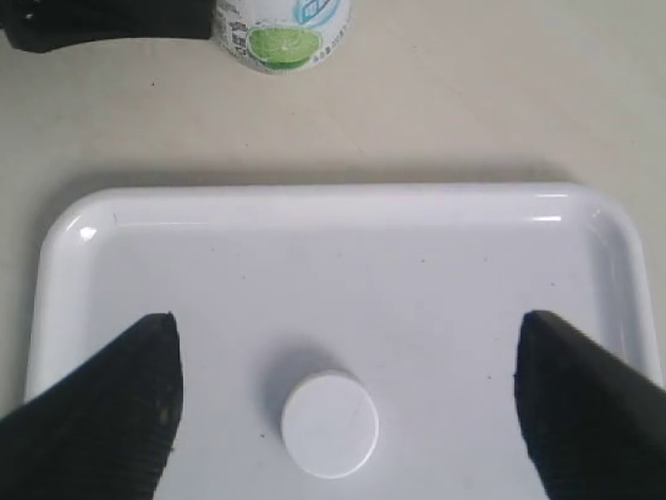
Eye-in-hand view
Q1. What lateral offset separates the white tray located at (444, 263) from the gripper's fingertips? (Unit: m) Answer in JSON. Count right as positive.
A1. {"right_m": 0.046}

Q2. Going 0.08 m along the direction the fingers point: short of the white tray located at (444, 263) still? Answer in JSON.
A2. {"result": true}

